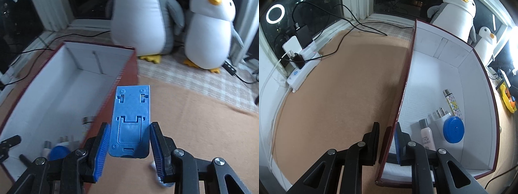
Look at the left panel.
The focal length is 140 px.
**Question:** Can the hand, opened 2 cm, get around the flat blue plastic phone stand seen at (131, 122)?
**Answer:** no

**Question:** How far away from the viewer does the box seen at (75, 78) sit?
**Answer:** 35.5 cm or so.

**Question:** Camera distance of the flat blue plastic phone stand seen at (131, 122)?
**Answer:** Close to 12.1 cm.

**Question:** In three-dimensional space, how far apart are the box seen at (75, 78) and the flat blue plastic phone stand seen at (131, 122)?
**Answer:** Roughly 28.4 cm.

